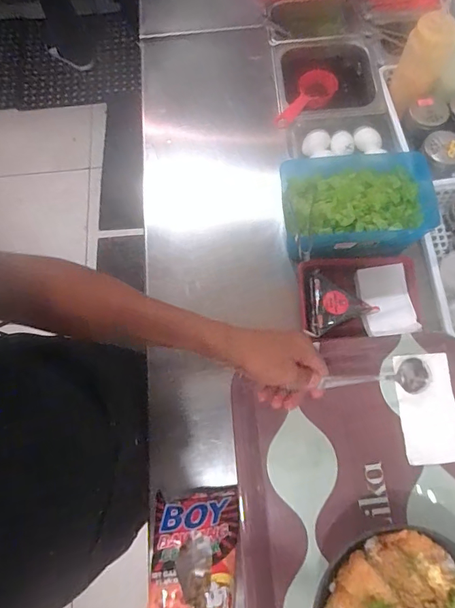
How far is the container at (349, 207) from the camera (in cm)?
63.0
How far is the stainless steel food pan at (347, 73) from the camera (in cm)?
73.8
